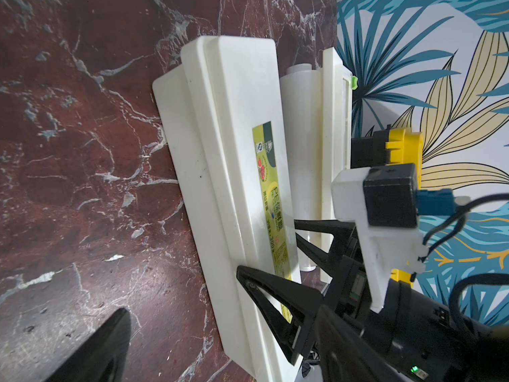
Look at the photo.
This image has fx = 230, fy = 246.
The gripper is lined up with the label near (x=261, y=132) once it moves 4 cm right and 4 cm up.
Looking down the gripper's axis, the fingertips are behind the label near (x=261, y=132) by 14 cm.
